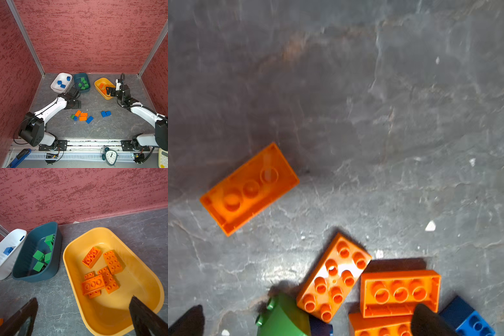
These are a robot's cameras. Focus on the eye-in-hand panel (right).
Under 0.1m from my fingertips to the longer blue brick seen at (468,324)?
no

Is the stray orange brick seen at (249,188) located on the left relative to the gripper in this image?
yes

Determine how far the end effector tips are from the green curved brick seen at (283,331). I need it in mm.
77mm

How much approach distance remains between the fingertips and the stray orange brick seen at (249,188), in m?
0.078m

